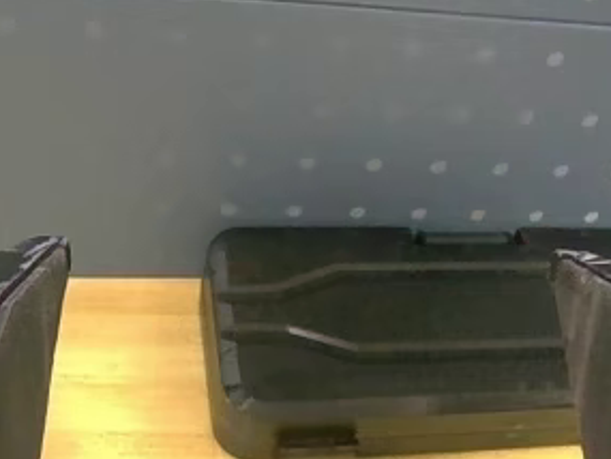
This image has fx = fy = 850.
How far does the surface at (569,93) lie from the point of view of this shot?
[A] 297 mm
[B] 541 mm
[A]
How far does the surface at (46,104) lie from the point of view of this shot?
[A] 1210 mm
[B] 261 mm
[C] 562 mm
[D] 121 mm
[B]
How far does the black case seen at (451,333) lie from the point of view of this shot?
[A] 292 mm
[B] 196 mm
[A]
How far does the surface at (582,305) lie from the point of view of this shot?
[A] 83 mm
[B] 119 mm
[B]
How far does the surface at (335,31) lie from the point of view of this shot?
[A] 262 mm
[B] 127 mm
[A]
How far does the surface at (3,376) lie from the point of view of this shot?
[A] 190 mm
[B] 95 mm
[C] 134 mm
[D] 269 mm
[B]
